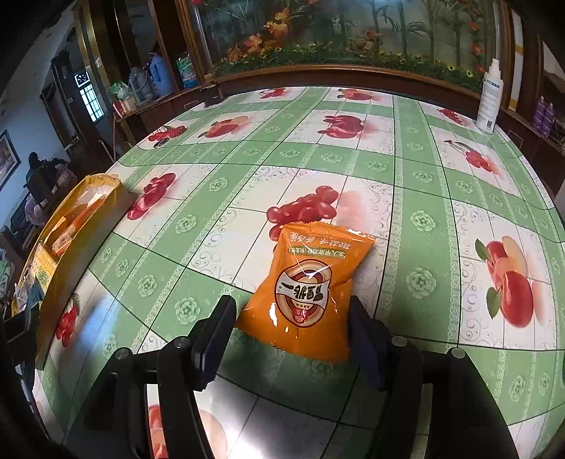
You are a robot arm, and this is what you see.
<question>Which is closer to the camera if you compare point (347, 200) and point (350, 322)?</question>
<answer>Point (350, 322) is in front.</answer>
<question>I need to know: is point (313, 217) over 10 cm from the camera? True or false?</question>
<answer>True</answer>
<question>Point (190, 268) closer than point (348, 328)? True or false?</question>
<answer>False</answer>
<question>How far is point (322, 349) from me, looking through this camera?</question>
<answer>Close to 10.1 cm.</answer>
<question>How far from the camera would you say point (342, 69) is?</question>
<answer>Roughly 79.4 cm from the viewpoint.</answer>
